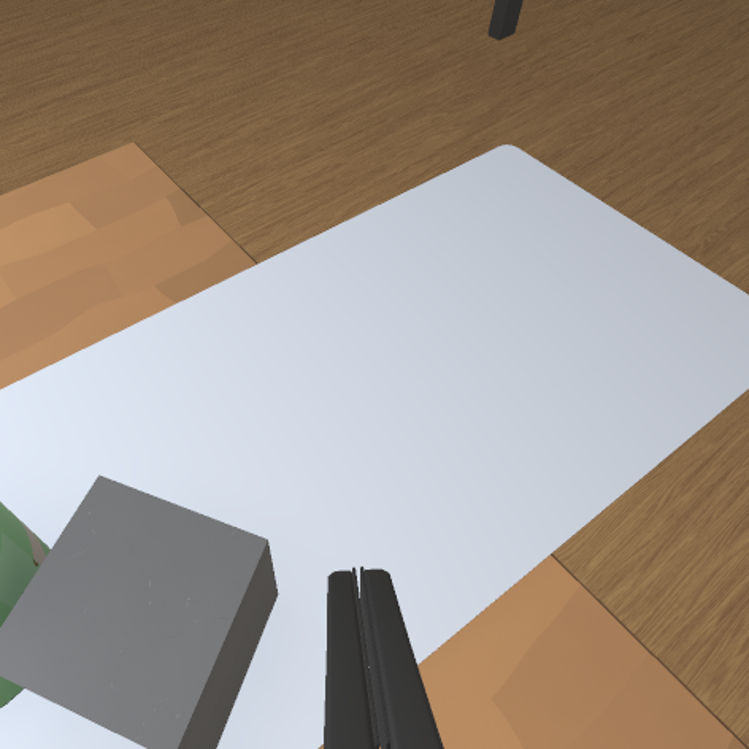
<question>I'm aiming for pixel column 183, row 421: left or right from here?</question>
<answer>Left</answer>
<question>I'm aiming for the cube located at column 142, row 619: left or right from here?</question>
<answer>Left</answer>
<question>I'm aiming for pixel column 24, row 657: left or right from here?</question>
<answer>Left</answer>
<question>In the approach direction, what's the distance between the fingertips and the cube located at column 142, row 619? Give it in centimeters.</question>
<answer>Roughly 3.2 centimeters</answer>
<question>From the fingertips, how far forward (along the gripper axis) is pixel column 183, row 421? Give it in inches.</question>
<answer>Roughly 6.0 inches</answer>
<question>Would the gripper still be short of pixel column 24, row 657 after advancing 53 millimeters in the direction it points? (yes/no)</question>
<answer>No</answer>
